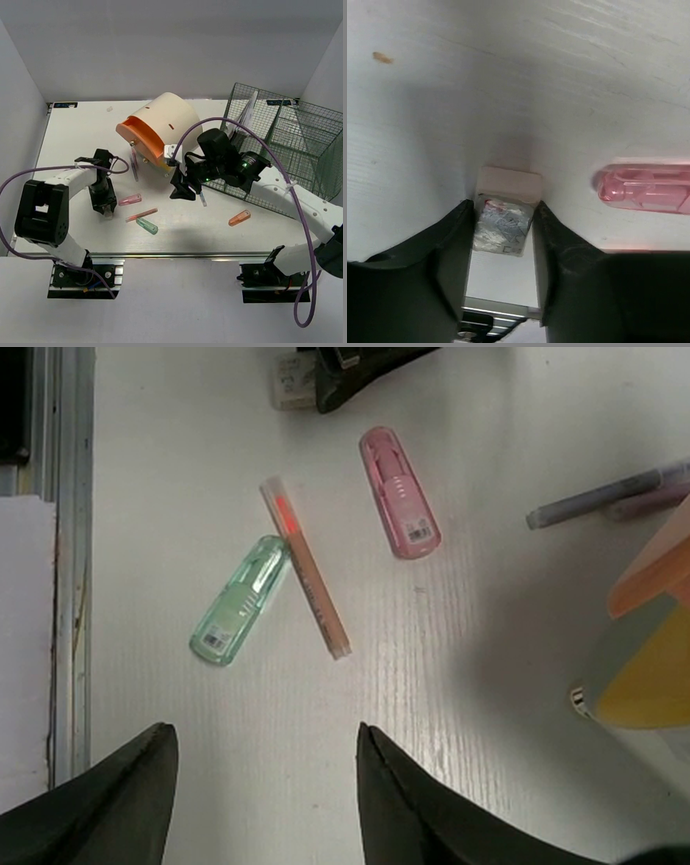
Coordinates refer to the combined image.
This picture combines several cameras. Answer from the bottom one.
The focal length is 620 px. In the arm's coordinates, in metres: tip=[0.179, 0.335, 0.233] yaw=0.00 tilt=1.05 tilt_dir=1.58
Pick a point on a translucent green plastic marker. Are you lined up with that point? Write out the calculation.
Translucent green plastic marker: pixel (239, 600)
Going straight down, the gripper lands at: (284, 759)
Offset right in the image ≈ -0.028 m
Offset up in the image ≈ 0.094 m
Image right, in the arm's axes = (cos(yaw), sin(yaw)) = (cos(0.00), sin(0.00)) = (1.000, 0.000)
Image up, in the arm's axes = (-sin(yaw), cos(yaw)) = (0.000, 1.000)
Move = offset right * image right + offset up * image up = -0.028 * (1.000, 0.000) + 0.094 * (0.000, 1.000) = (-0.028, 0.094) m
Target = tip + move = (0.179, 0.335) + (-0.028, 0.094) = (0.151, 0.429) m
Length of the move = sqrt((-0.028)^2 + 0.094^2) = 0.098 m
Lined up (within 0.02 m)? 0.098 >= 0.02, so no
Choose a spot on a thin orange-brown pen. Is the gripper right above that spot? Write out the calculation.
Thin orange-brown pen: pixel (307, 569)
Going straight down, the gripper lands at: (284, 759)
Offset right in the image ≈ 0.013 m
Offset up in the image ≈ 0.113 m
Image right, in the arm's axes = (cos(yaw), sin(yaw)) = (cos(0.00), sin(0.00)) = (1.000, 0.000)
Image up, in the arm's axes = (-sin(yaw), cos(yaw)) = (0.000, 1.000)
Move = offset right * image right + offset up * image up = 0.013 * (1.000, 0.000) + 0.113 * (0.000, 1.000) = (0.013, 0.113) m
Target = tip + move = (0.179, 0.335) + (0.013, 0.113) = (0.192, 0.448) m
Length of the move = sqrt(0.013^2 + 0.113^2) = 0.114 m
Lined up (within 0.02 m)? 0.114 >= 0.02, so no
